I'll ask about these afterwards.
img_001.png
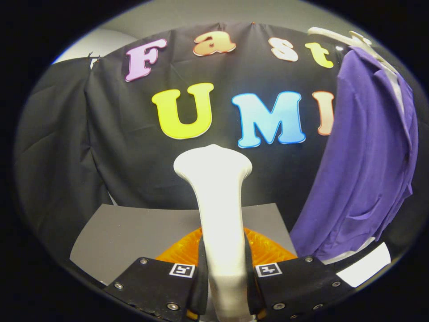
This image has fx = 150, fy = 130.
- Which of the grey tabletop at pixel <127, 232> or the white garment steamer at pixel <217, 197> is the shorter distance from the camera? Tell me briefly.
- Looks like the white garment steamer.
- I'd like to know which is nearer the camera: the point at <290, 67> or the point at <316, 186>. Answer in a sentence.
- The point at <316, 186> is in front.
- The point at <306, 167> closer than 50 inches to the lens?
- Yes.
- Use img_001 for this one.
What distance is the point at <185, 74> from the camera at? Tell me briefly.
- 23.7 inches or so.
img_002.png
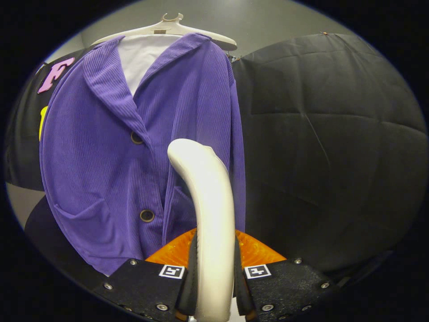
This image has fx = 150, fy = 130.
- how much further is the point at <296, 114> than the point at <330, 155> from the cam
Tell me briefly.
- Close to 5.2 inches.
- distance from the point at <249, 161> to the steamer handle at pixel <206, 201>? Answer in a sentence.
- That's roughly 26.0 inches.
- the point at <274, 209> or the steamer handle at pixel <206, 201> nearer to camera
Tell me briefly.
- Closer: the steamer handle at pixel <206, 201>
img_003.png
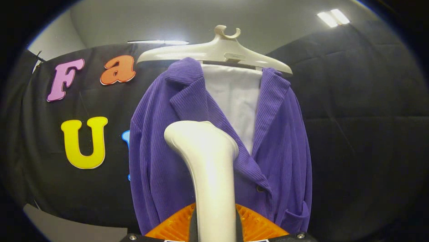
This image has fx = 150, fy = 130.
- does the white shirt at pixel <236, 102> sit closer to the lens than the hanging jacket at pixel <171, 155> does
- No.
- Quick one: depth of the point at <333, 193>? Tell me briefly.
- 17.9 inches.
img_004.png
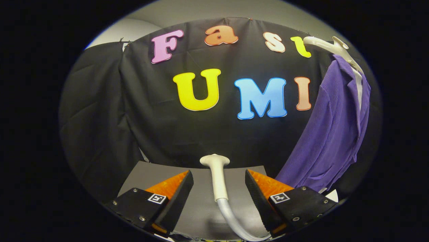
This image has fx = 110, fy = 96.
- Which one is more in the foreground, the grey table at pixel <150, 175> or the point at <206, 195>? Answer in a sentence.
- It's the point at <206, 195>.
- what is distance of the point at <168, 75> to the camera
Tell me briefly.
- Close to 25.2 inches.
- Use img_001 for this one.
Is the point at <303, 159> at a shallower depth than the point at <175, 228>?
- No.
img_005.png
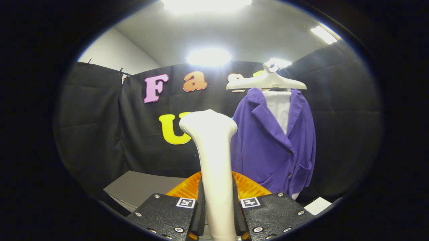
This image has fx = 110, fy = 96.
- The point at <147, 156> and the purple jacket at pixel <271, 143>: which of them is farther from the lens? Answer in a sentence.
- The point at <147, 156> sits farther back.
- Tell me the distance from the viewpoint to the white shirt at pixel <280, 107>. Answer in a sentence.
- The camera is 14.5 inches from the white shirt at pixel <280, 107>.
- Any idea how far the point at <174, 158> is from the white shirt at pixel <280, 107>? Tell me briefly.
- Estimated: 35.6 inches.
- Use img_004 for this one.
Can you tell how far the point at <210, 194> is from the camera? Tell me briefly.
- Estimated at 10.2 inches.
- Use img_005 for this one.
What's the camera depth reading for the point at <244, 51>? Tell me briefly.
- About 78.1 inches.
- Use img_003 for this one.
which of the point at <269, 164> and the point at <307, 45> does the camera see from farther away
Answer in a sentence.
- That would be the point at <307, 45>.
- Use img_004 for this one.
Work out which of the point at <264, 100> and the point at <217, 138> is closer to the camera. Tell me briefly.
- the point at <264, 100>
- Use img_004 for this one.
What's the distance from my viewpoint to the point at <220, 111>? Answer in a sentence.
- Its depth is about 29.0 inches.
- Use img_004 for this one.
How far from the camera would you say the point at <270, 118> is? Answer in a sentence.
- The depth is 28.2 inches.
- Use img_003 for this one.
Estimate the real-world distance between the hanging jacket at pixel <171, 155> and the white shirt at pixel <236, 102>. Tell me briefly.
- 6.2 inches
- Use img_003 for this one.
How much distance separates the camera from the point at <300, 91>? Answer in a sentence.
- Its depth is about 29.7 inches.
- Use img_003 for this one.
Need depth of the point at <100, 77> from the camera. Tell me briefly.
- 26.0 inches.
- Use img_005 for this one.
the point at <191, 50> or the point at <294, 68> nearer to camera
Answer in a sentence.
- Pretty sure it's the point at <294, 68>.
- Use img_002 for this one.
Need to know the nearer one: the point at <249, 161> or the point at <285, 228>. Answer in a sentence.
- That's the point at <285, 228>.
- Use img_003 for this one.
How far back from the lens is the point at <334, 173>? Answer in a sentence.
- The point at <334, 173> sits about 19.2 inches away.
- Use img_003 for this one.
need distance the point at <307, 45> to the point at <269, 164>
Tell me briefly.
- Roughly 35.3 inches in a straight line.
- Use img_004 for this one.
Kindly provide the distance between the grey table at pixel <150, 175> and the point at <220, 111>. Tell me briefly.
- roughly 23.0 inches
